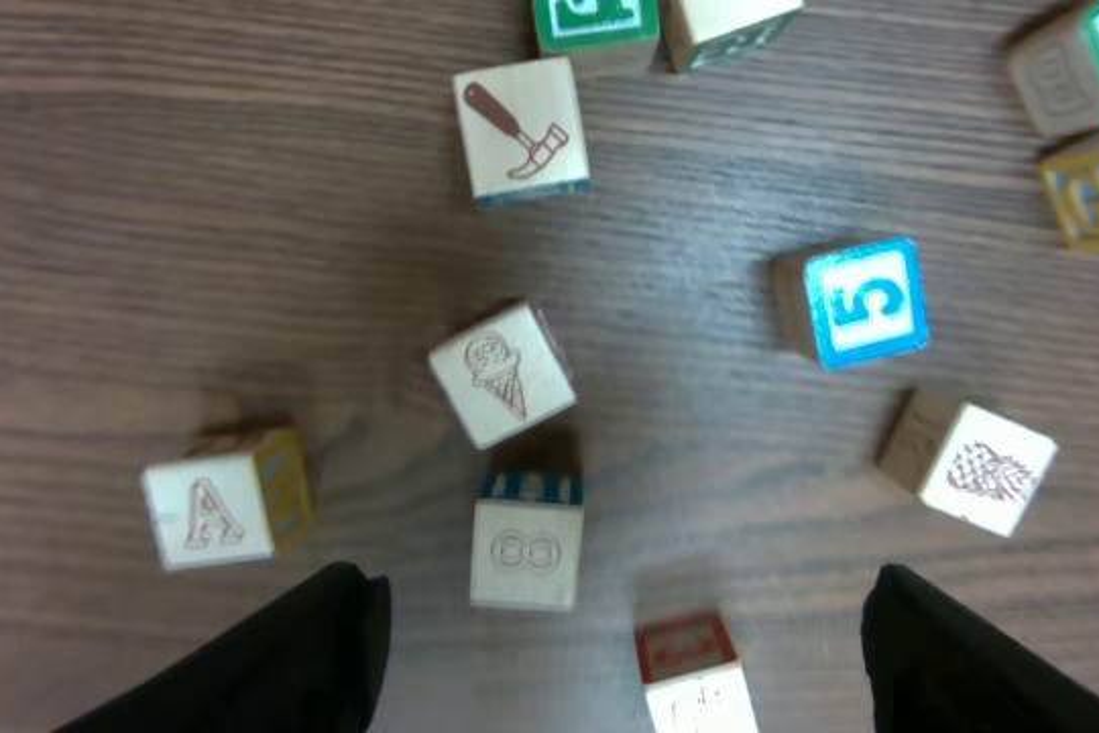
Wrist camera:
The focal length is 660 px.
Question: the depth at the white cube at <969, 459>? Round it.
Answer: Approximately 0.18 m

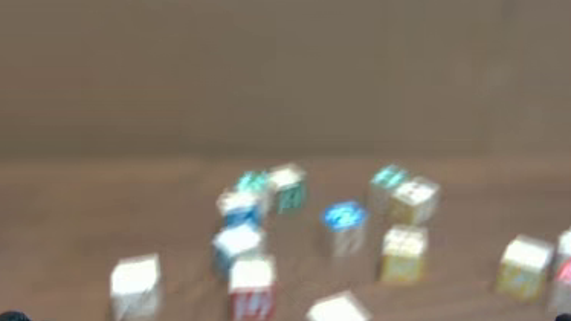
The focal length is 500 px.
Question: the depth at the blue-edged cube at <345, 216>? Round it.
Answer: Approximately 0.44 m

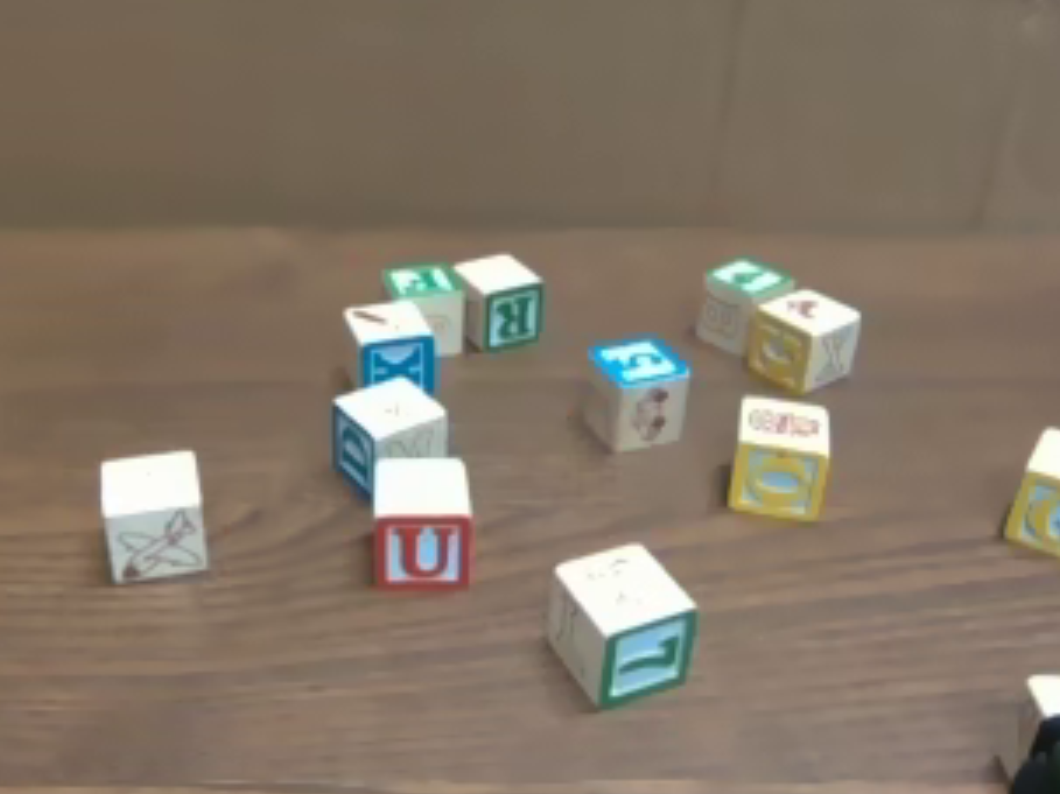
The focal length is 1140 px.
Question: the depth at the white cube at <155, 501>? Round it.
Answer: Approximately 0.36 m

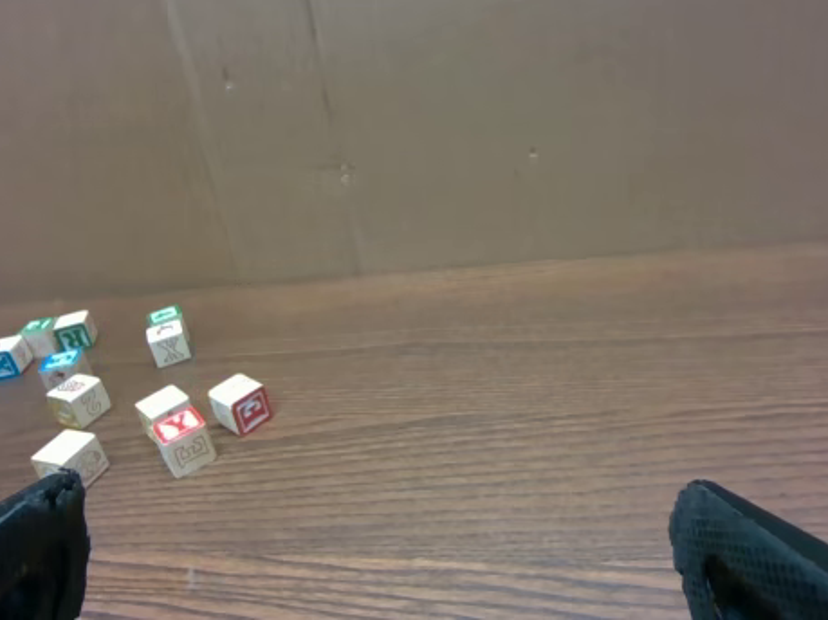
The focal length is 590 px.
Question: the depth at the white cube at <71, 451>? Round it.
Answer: Approximately 0.39 m

